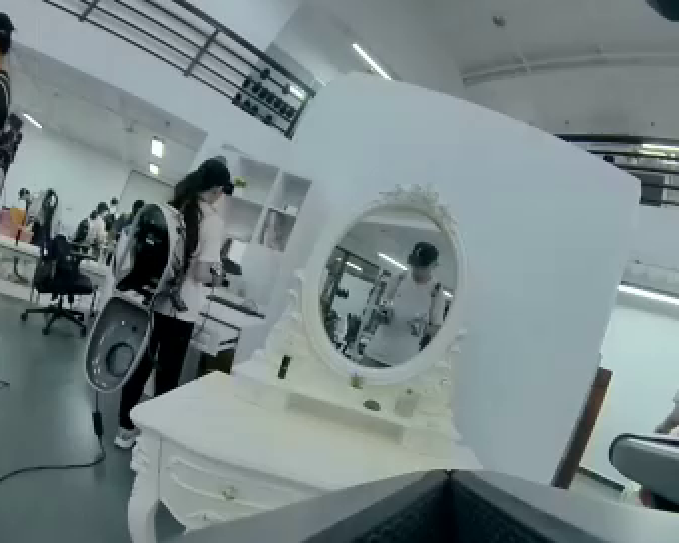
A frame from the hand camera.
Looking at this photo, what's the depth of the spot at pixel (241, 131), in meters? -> approximately 3.905 meters
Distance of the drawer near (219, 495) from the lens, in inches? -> approximately 23.6 inches
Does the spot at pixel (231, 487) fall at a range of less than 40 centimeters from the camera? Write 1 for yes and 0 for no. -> 0
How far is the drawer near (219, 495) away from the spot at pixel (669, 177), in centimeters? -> approximately 393.2 centimeters
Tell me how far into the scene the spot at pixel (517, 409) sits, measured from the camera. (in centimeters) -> approximately 94.6 centimeters
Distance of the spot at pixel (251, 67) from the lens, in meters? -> approximately 3.997 meters
